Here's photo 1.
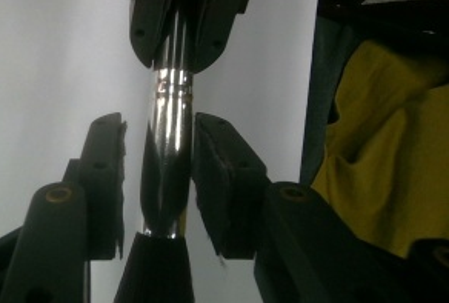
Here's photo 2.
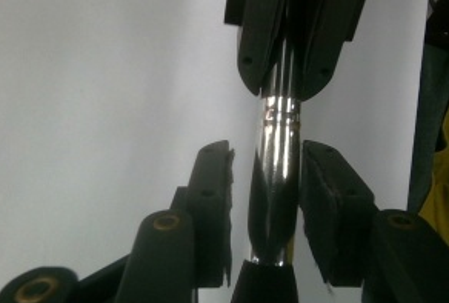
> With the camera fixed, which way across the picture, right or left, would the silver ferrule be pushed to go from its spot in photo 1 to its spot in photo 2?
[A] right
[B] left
[A]
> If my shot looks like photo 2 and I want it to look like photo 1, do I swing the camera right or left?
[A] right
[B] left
[A]
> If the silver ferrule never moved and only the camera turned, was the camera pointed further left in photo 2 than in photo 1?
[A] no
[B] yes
[B]
